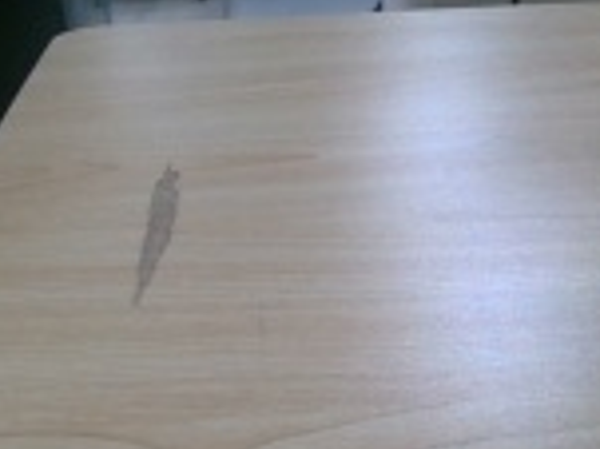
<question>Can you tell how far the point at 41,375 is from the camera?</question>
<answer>20.8 centimetres</answer>
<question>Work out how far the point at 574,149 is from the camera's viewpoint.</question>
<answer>32.3 centimetres</answer>
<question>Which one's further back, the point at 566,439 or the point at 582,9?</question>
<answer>The point at 582,9</answer>
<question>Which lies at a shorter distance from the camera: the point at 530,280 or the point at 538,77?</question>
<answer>The point at 530,280</answer>
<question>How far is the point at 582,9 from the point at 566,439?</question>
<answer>36.9 centimetres</answer>
